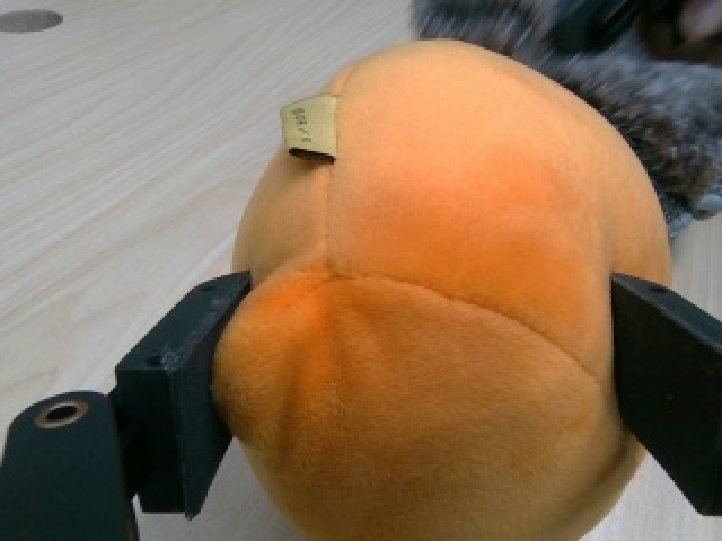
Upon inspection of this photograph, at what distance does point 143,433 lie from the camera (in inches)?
2.64

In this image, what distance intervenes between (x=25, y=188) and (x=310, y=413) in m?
0.238

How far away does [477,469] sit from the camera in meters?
0.072

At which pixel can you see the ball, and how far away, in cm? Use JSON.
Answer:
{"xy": [445, 226], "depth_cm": 7.3}

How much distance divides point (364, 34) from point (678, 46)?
26.8 centimetres

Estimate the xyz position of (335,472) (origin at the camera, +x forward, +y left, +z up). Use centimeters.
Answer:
(7.4, 0.4, -3.0)

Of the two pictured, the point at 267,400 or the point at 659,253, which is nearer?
the point at 267,400

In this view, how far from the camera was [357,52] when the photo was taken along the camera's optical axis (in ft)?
1.235

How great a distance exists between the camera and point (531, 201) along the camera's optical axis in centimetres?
7.5

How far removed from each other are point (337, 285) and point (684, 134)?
129 mm

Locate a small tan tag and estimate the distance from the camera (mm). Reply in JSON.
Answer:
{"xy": [312, 127], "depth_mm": 83}

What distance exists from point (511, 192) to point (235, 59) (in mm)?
333

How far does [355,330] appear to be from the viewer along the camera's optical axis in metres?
0.072

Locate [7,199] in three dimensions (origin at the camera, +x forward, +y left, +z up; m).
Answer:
(0.237, 0.167, 0.034)

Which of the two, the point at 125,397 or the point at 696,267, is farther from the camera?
the point at 696,267

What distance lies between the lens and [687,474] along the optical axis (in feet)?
0.228

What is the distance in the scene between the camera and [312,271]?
0.075 metres

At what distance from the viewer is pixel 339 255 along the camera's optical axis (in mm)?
74

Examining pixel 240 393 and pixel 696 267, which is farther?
pixel 696 267
